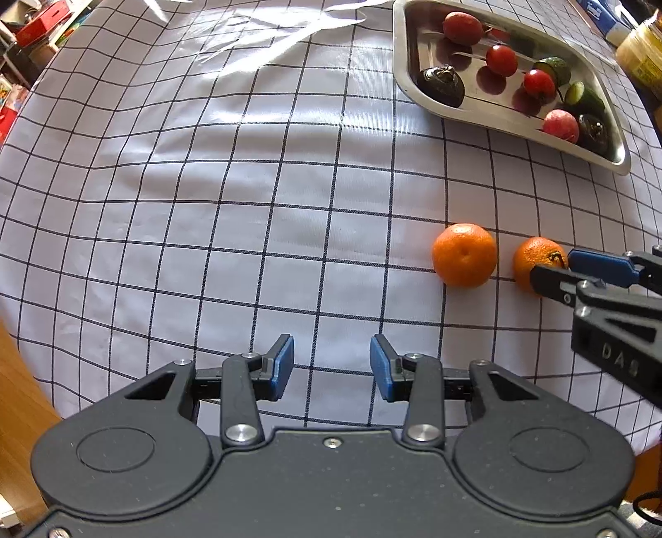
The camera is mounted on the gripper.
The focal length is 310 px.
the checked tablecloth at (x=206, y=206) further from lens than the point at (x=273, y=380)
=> Yes
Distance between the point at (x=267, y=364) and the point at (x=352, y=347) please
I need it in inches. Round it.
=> 4 inches
